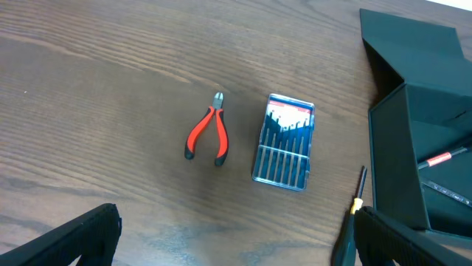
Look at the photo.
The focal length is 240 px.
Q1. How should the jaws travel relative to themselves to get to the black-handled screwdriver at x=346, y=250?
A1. Head 133 mm to the right, 181 mm down and 125 mm forward.

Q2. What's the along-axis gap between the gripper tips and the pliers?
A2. 252 mm in the pointing direction.

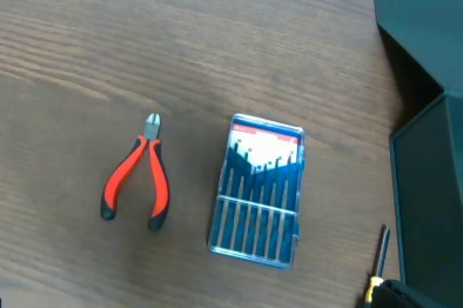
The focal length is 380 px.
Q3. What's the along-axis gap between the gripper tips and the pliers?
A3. 250 mm in the pointing direction.

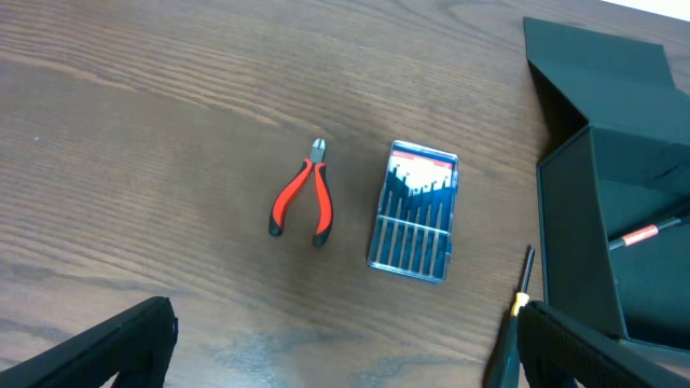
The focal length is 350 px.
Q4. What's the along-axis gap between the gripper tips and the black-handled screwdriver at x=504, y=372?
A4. 122 mm in the pointing direction.

